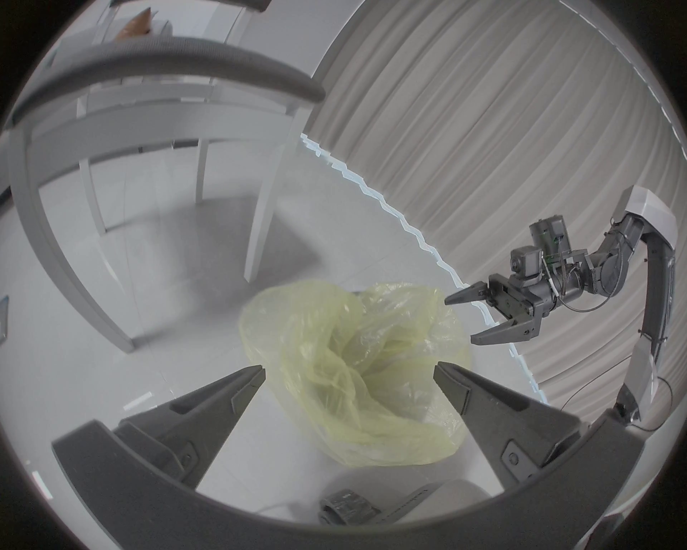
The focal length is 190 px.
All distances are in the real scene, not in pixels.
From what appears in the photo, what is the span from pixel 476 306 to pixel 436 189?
0.861 metres

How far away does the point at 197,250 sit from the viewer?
1.404 feet

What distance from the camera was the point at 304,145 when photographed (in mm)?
1480

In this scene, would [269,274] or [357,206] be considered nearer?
[269,274]

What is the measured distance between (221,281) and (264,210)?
0.239 metres

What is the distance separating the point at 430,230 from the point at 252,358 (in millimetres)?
1313

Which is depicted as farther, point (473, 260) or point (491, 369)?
point (473, 260)

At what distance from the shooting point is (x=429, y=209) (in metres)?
1.193

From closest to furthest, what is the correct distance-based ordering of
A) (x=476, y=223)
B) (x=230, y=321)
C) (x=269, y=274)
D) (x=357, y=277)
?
(x=230, y=321) → (x=269, y=274) → (x=357, y=277) → (x=476, y=223)

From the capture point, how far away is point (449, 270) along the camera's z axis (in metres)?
1.222

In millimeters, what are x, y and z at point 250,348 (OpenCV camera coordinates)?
(-208, 160, 363)

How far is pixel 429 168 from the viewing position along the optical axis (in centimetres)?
110.2

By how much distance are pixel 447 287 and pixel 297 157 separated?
53.41 inches

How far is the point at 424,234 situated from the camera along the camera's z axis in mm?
1282

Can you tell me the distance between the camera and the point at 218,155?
29.09 inches

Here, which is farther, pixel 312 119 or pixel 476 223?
pixel 312 119

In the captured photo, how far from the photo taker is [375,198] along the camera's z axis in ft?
4.533

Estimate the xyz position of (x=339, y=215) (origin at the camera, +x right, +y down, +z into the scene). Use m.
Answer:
(-0.030, -0.305, 0.912)

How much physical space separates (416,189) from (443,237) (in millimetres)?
403

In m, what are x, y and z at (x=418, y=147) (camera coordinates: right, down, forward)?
(0.528, -0.914, 1.102)

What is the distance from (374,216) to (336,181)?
390 mm

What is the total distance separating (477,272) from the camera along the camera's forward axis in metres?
1.100

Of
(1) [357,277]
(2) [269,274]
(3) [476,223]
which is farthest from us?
(3) [476,223]
